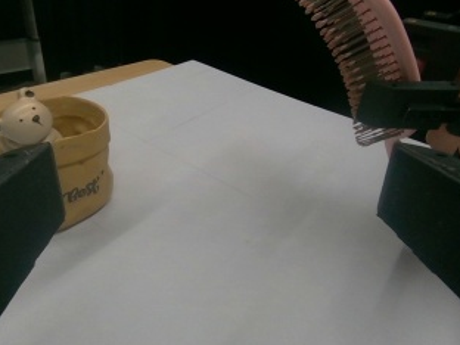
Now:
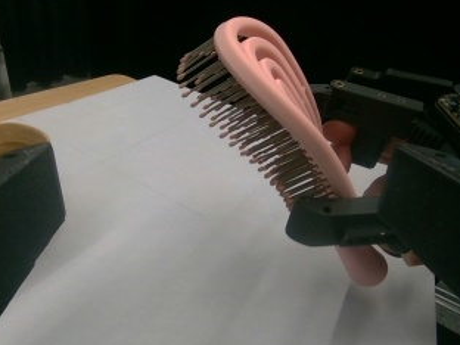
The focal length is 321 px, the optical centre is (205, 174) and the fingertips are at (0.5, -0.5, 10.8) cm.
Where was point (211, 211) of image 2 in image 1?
[258, 190]
